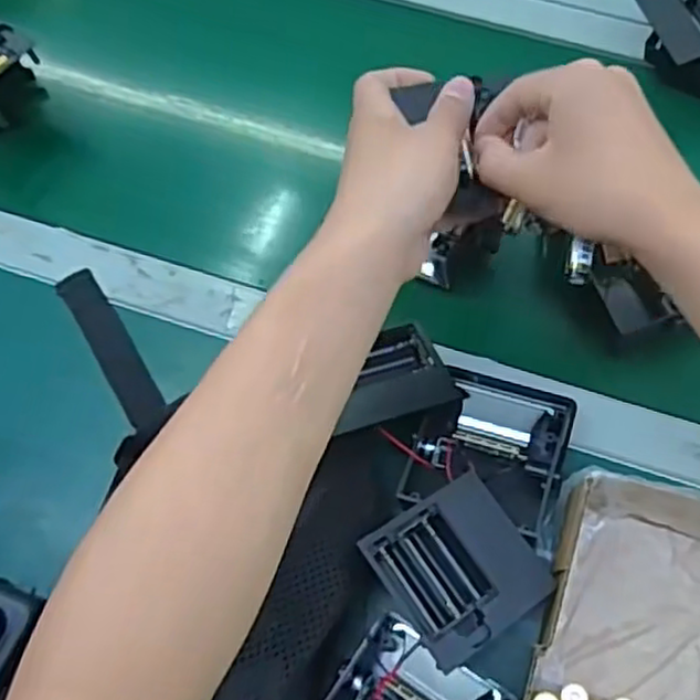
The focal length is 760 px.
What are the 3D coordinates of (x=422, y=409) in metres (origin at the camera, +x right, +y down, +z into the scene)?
(0.047, 0.035, 0.449)

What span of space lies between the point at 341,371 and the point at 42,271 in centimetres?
29.7

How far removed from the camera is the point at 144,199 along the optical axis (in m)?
0.837

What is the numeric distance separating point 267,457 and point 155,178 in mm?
542

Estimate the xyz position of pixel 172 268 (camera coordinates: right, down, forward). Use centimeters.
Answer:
(-11.9, -5.8, 58.3)

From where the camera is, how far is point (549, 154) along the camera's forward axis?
0.379 metres

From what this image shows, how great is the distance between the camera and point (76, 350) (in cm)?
55.6

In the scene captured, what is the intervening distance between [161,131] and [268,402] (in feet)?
1.695

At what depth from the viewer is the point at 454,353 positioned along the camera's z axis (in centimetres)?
52.1

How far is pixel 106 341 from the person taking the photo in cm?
55.7

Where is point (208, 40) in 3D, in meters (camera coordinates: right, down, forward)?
(-0.174, -0.412, 1.068)

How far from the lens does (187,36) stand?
41.54 inches

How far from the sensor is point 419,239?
0.396 m

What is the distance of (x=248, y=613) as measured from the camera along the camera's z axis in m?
0.359

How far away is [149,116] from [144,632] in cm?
58.0

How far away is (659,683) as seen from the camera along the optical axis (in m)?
0.407

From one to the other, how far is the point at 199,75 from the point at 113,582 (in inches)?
35.26
